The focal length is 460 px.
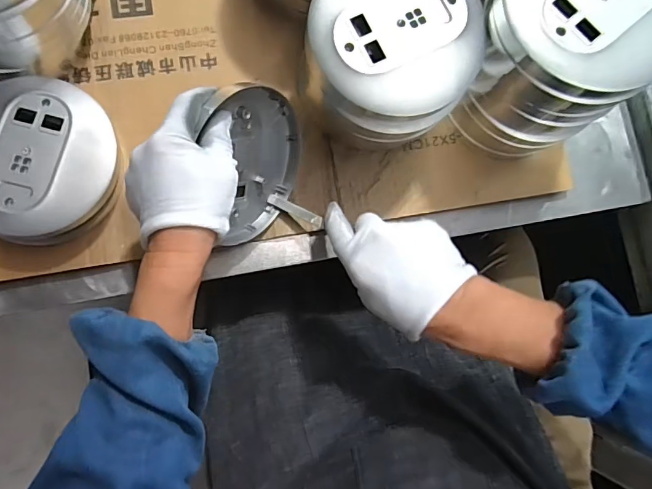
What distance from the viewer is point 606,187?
474 millimetres

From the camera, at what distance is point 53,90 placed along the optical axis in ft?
1.17

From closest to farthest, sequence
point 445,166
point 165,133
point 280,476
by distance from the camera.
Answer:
point 165,133 < point 280,476 < point 445,166

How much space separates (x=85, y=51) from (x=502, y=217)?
0.43 metres

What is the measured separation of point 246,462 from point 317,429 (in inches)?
2.86

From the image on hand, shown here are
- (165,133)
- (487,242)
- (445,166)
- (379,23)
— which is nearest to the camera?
(165,133)

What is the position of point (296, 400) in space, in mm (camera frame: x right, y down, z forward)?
(-29, 145, 441)

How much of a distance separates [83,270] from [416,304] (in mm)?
290

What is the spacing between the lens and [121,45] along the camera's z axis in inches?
16.20

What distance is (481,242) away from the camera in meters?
0.59

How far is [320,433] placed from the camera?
425 millimetres

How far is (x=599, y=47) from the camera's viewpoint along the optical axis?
0.32 m

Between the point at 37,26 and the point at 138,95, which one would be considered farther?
the point at 138,95

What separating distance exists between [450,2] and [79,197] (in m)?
0.33

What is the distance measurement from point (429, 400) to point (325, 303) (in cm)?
15.2

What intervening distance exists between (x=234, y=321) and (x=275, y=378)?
0.276 ft

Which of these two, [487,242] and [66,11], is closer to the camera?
[66,11]

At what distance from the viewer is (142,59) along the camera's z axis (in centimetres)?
41.4

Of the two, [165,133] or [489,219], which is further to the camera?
[489,219]

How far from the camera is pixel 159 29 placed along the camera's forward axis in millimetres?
419

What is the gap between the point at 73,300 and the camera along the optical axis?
40.3 centimetres

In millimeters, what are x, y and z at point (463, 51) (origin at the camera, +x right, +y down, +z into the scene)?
(100, -142, 335)

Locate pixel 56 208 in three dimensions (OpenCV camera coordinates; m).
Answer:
(-0.215, -0.028, 0.351)
